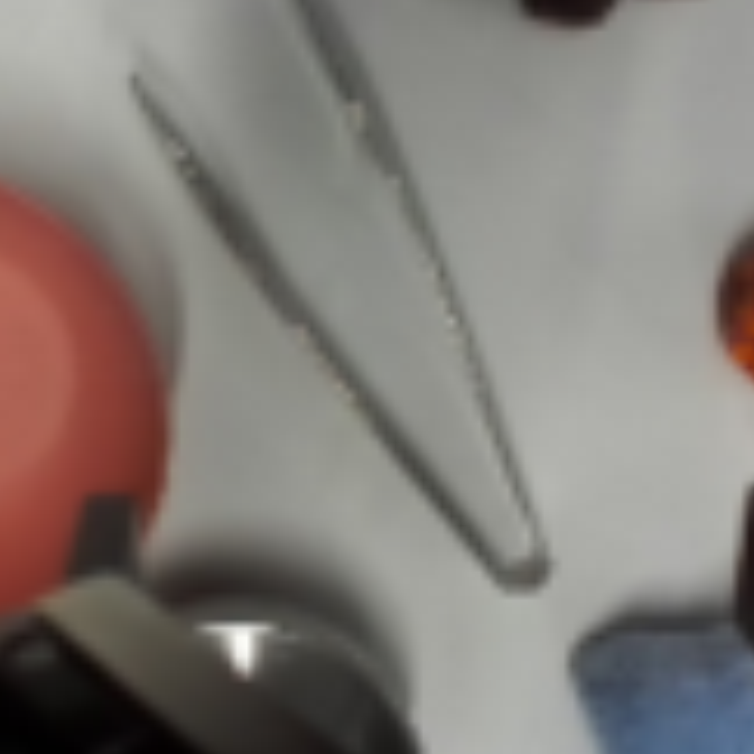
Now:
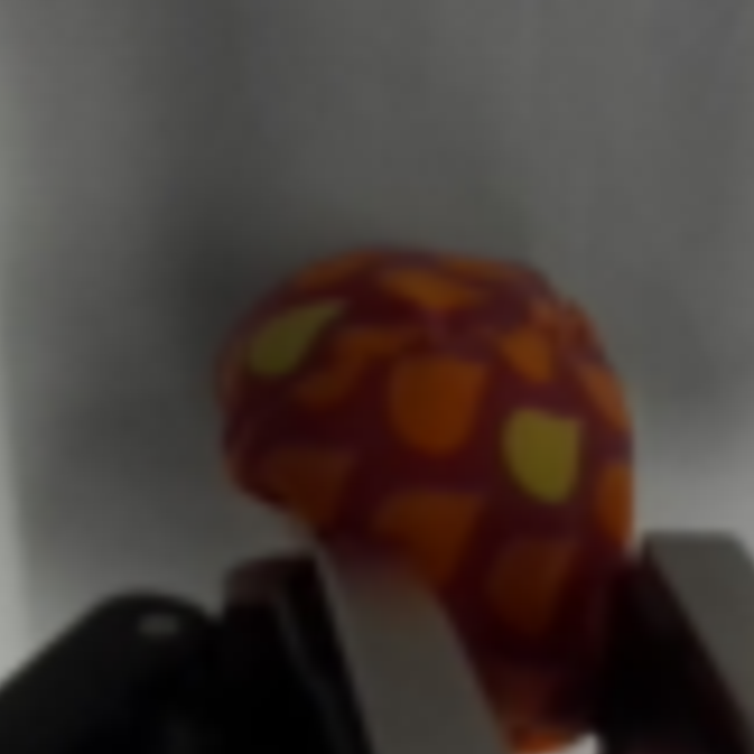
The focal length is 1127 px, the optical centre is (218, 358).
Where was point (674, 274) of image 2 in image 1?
out of view
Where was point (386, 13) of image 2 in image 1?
out of view
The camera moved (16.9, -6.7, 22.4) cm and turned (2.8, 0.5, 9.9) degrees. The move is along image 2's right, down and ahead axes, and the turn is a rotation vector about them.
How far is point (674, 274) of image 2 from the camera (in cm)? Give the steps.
Match in image 1: out of view, so can't triangulate
Estimated depth ≈ 16.3 cm
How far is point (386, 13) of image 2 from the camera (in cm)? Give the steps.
Match in image 1: out of view, so can't triangulate
Estimated depth ≈ 15.4 cm
